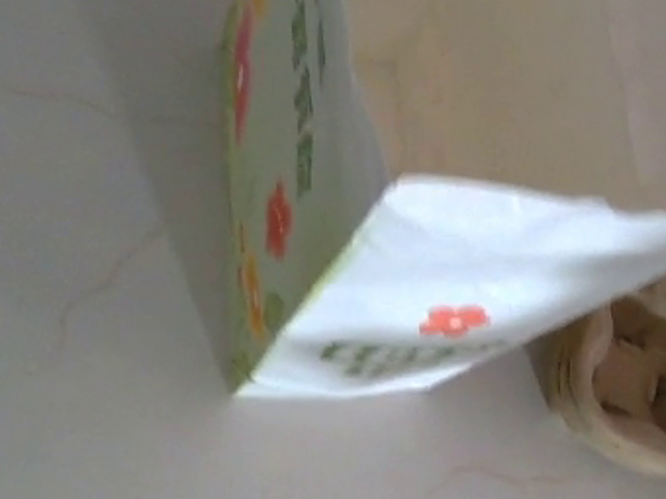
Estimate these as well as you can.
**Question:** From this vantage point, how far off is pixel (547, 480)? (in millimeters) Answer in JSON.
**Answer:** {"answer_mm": 432}

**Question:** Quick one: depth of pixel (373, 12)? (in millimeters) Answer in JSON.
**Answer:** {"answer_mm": 461}

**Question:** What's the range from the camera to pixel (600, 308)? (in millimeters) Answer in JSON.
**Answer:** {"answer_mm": 395}

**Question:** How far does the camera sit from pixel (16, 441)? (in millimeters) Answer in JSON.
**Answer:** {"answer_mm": 371}

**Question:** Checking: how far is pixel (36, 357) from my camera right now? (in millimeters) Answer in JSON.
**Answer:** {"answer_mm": 386}

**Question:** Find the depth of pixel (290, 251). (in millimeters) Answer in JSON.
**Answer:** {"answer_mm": 264}

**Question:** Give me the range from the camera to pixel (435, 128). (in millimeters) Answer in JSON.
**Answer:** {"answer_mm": 438}

